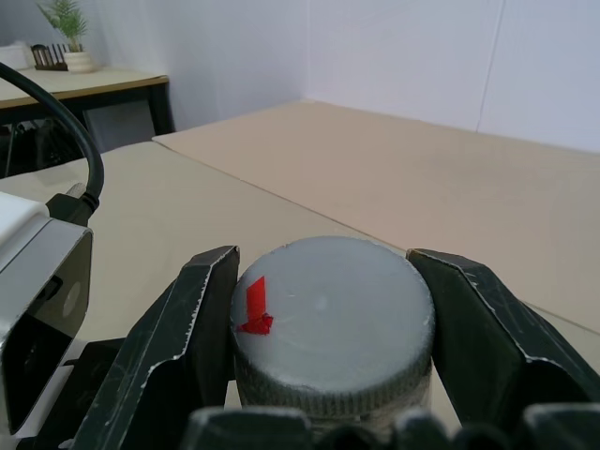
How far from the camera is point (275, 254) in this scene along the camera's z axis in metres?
0.096

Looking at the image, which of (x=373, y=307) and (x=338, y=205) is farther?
(x=338, y=205)

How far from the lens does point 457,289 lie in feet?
0.244

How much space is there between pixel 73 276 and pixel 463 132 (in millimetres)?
686

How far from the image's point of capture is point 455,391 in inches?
2.94

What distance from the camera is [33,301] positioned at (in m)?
0.082

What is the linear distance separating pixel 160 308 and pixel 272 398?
0.028 metres

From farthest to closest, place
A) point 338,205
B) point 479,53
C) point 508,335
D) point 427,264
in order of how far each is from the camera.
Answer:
point 479,53 > point 338,205 > point 427,264 > point 508,335

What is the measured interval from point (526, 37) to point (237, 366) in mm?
641

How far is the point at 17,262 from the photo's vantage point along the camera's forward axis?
0.087 metres

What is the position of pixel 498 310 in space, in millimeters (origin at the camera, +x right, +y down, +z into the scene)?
(35, 15, 64)

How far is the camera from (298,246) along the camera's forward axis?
0.325 feet

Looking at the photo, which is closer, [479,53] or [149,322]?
[149,322]

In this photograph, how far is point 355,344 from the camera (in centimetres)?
7.4

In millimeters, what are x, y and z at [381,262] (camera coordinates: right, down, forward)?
(21, 9, 92)

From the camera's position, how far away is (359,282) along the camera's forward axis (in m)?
0.087

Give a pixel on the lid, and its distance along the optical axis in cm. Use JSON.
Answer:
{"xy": [333, 315], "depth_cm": 8.0}
